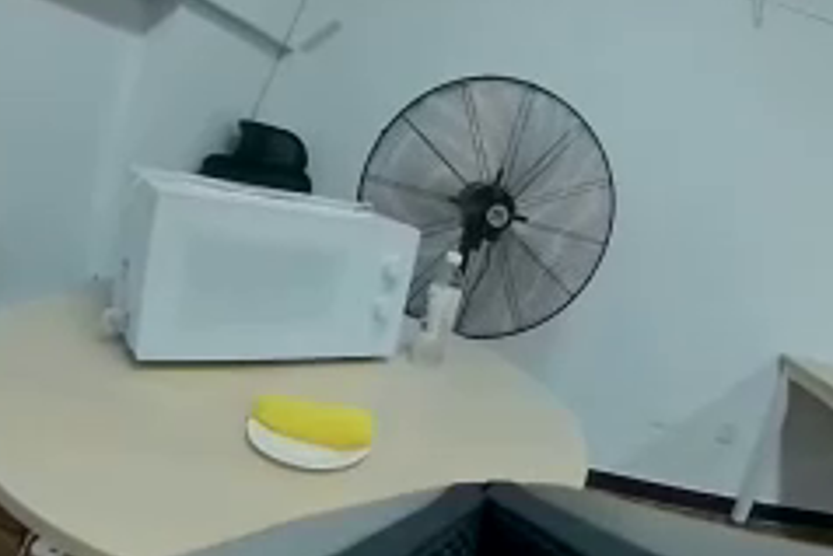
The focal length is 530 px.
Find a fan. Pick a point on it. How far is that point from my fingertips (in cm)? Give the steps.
Where the fingertips would meet: pixel (503, 474), depth ≈ 11.0 cm
Fan: pixel (498, 169), depth ≈ 155.8 cm
Forward = object depth − fingertip depth = 155.8 − 11.0 = 144.8 cm
Right of the fingertips ≈ 8.5 cm
Down from the fingertips ≈ -24.0 cm
Distance = √(forward² + right² + down²) = √(144.8² + 8.5² + (-24.0)²) = 147.0 cm
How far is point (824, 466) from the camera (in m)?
1.92
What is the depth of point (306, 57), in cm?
207.6
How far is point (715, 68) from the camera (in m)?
1.92
